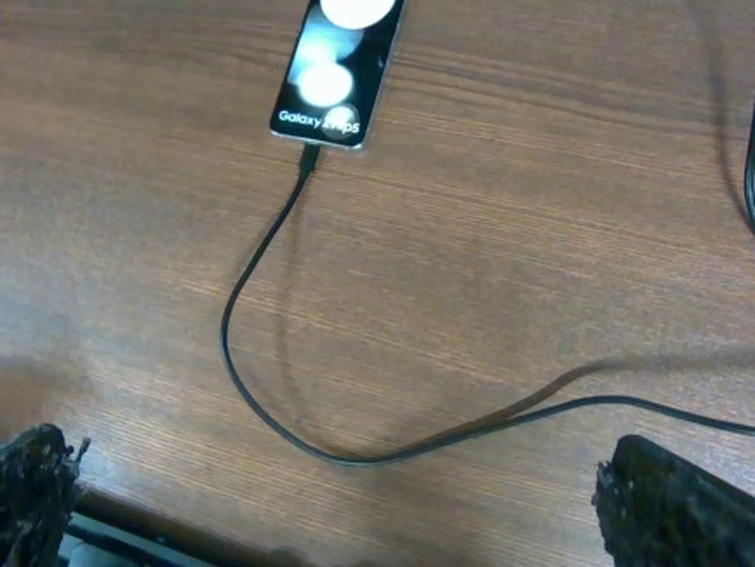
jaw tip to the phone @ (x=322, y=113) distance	33 centimetres
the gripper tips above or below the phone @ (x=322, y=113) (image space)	below
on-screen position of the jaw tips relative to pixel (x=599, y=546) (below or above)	above
